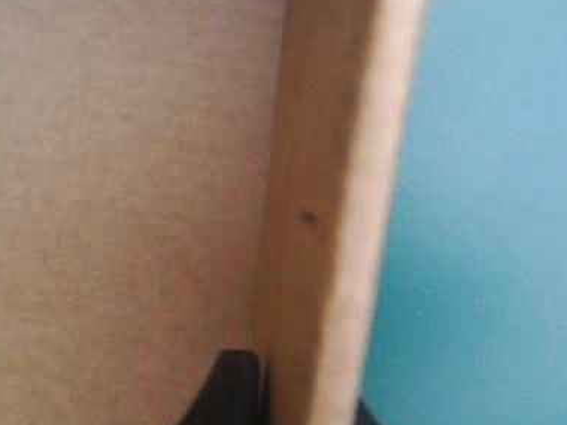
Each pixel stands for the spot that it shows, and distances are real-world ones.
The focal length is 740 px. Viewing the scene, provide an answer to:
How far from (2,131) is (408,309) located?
94mm

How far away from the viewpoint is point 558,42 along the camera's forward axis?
0.16m

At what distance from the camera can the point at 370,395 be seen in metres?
0.17

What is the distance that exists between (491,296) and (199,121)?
0.248 feet

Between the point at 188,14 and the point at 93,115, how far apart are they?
0.089ft

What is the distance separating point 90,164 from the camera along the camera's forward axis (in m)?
0.15

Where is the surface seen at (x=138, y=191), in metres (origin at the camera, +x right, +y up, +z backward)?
(-0.029, 0.004, -0.147)

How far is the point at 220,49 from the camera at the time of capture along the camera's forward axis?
14.2 centimetres

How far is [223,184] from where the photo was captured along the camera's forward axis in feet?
0.48

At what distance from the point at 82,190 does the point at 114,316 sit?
0.090 feet

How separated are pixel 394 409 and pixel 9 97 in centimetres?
10.7

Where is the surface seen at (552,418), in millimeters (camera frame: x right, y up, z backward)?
(60, -46, -168)

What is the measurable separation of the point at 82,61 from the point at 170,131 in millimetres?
21

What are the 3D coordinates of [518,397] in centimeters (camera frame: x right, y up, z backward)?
(5.3, -4.2, -16.7)

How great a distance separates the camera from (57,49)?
141mm

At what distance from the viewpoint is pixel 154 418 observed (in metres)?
0.16

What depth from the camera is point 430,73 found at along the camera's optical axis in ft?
0.53

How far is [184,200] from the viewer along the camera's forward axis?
14.8cm
